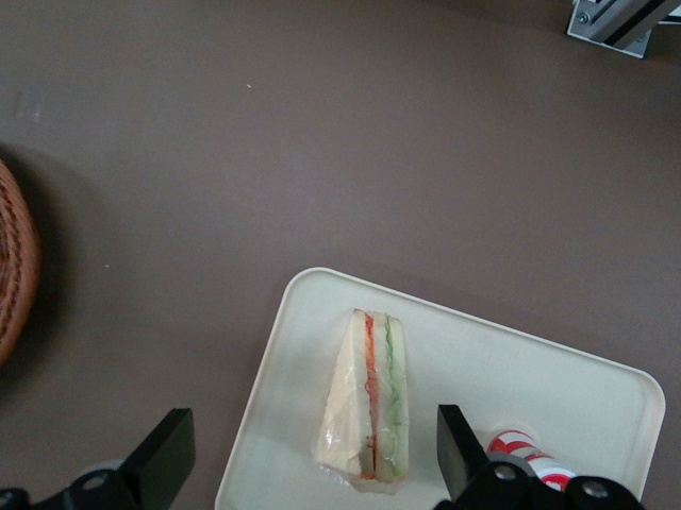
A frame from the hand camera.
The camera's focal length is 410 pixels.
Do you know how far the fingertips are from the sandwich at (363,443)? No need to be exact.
~16 cm

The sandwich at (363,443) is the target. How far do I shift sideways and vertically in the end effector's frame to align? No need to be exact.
Right 3 cm, then down 10 cm

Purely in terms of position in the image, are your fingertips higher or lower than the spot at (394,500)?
Higher

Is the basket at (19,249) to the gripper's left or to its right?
Left

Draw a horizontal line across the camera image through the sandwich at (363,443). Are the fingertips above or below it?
Above

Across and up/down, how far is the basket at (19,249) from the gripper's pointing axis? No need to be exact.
Left 25 cm, then up 3 cm

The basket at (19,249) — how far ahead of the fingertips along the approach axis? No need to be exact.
~18 cm

